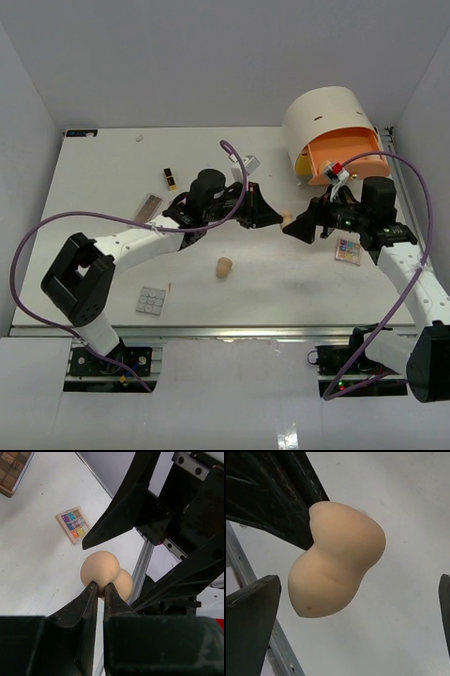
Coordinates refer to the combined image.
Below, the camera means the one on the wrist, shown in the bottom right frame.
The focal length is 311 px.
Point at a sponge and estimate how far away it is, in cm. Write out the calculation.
Pixel: (337, 559)
Opposite edges: (319, 616), (354, 508)
Size in the image = √((354 − 319)² + (616 − 508)²) = 114 px
True size ≈ 5.0 cm
Distance from the camera = focal length × true size / size in the image = 311 × 5.0 / 114 = 13.6 cm
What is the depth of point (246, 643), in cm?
11.1
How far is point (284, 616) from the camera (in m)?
0.413
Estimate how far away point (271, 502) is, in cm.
14.2
